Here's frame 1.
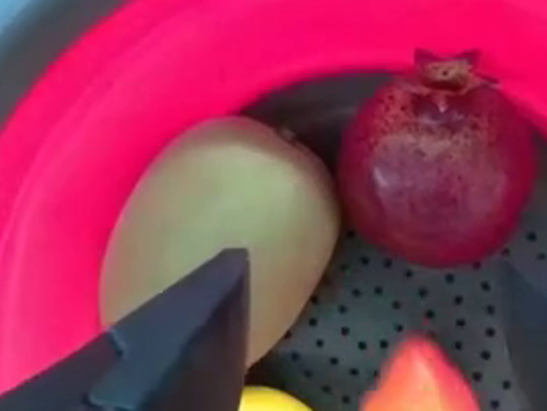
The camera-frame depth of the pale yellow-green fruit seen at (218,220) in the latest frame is 15.8 cm.
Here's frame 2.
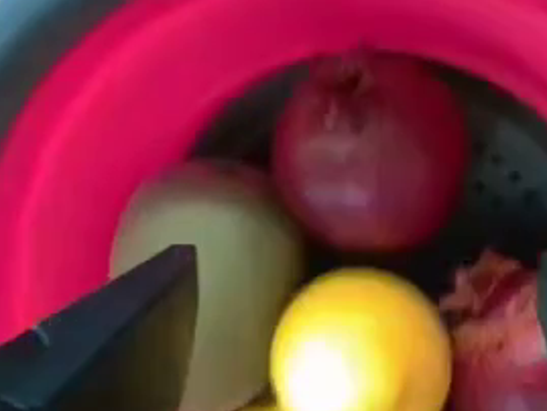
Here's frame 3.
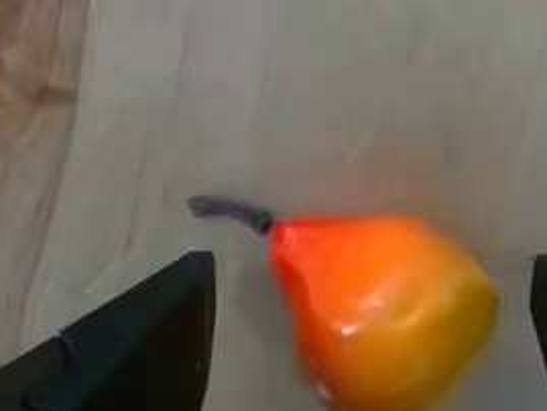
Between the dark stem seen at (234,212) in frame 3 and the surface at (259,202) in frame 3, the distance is 0.5 cm.
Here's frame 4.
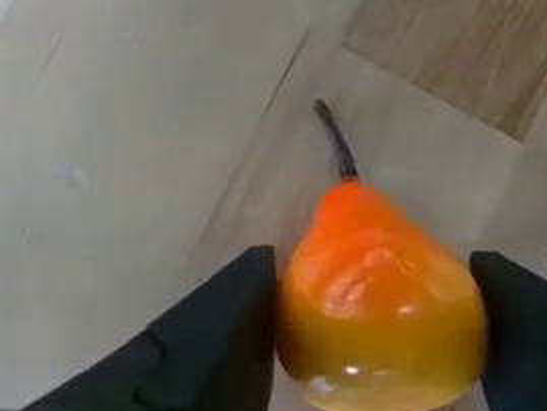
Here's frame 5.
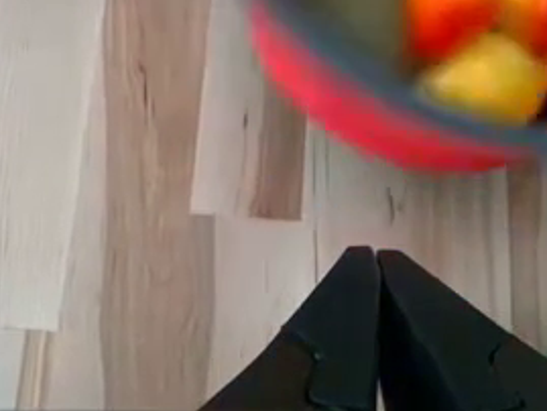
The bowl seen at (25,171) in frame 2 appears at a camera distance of 16.0 cm.
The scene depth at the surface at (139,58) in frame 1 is 14.8 cm.
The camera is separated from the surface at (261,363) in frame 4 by 8.9 cm.
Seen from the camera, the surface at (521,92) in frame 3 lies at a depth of 10.6 cm.
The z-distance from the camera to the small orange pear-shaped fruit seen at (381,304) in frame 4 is 8.7 cm.
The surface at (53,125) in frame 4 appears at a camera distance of 10.7 cm.
